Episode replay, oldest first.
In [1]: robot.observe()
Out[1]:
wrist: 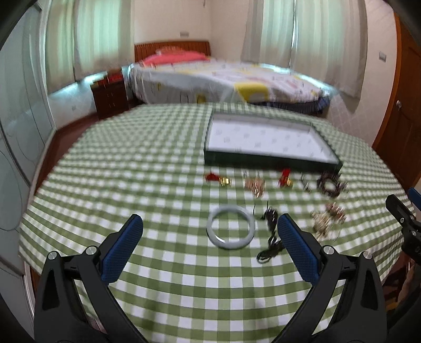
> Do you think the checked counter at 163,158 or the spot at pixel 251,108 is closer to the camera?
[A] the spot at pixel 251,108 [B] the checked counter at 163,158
[B]
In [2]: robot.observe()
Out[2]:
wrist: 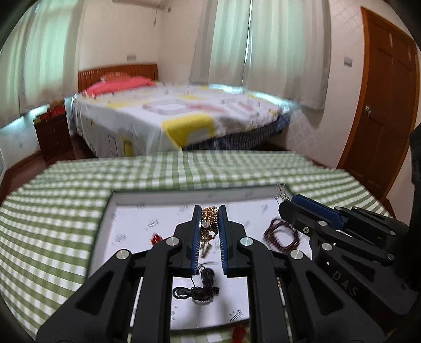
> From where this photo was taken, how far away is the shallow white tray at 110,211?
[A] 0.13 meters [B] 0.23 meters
[B]
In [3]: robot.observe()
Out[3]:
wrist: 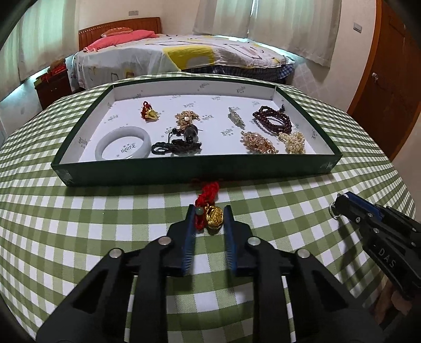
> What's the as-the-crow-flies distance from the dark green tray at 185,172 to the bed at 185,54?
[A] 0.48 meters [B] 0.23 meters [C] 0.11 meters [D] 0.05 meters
[A]
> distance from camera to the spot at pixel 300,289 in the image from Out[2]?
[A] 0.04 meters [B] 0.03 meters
[A]
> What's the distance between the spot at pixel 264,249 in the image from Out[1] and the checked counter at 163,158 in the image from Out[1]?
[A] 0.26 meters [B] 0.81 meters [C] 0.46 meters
[A]
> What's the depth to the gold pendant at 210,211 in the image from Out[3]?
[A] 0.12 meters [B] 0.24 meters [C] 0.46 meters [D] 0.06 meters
[A]
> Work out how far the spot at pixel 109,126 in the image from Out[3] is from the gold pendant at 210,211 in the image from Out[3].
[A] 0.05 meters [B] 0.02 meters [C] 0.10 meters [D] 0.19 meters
[D]
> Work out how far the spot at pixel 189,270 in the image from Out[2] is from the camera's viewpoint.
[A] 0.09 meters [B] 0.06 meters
[B]
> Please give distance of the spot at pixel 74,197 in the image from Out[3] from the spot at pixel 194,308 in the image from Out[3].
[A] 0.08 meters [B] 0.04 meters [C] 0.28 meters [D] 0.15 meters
[D]
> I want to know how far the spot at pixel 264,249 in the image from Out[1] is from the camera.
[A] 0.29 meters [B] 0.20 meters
[B]
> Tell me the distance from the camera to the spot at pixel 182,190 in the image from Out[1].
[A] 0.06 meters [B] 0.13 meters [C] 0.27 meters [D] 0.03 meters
[C]
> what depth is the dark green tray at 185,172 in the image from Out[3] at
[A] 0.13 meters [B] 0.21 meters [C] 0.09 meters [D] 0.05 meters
[A]
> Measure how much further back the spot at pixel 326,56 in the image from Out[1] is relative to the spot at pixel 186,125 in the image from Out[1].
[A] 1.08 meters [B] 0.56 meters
[B]
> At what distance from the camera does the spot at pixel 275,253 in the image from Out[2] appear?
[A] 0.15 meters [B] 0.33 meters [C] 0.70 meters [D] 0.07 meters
[D]
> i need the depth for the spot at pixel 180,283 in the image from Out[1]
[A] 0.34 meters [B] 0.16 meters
[B]
